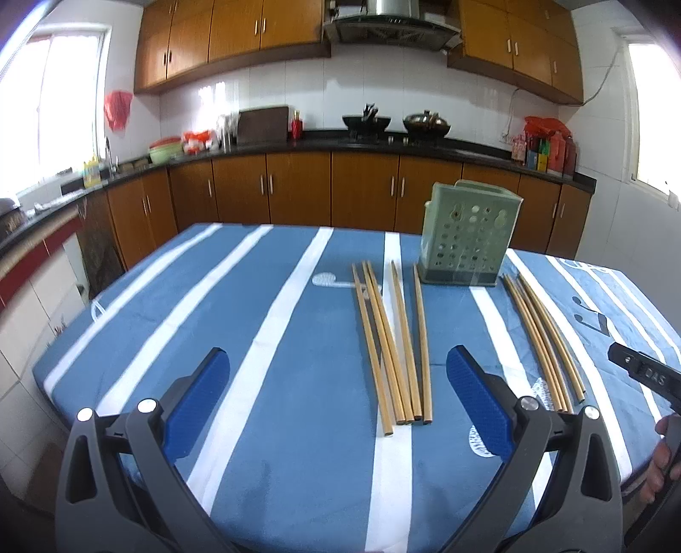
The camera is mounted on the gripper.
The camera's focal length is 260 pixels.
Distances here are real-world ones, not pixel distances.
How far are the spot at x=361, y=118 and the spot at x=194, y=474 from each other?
162.6 cm
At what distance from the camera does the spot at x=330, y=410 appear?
19.0 cm
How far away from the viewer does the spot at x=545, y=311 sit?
28.3 cm
